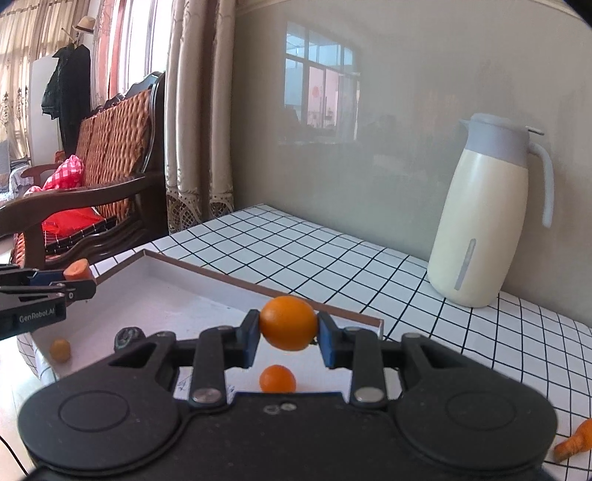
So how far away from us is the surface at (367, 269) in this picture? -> 43.4 cm
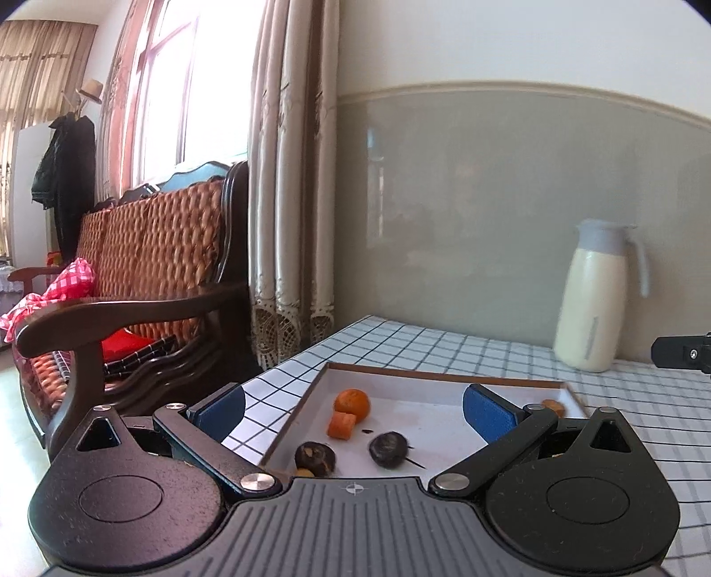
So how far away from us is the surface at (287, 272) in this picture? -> 72.6 cm
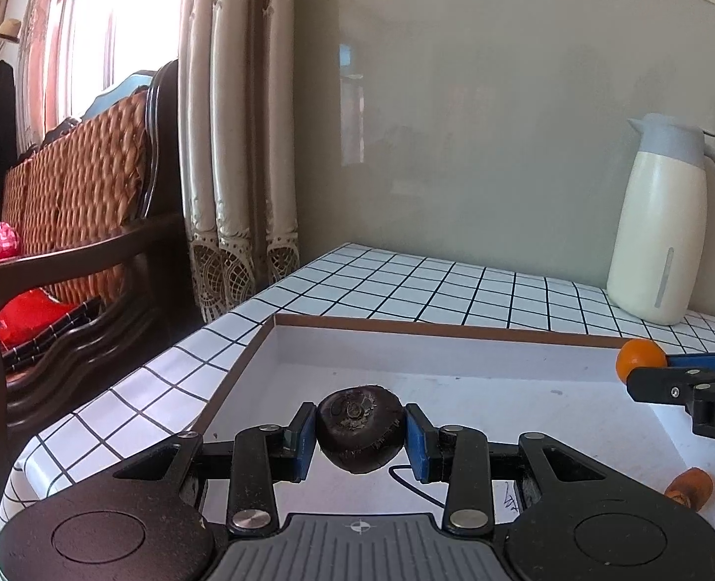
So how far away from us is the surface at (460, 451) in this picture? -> 8.5 cm
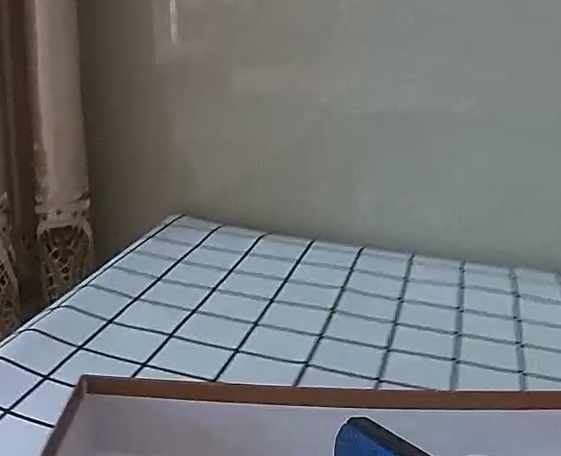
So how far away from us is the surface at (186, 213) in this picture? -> 66.8 cm
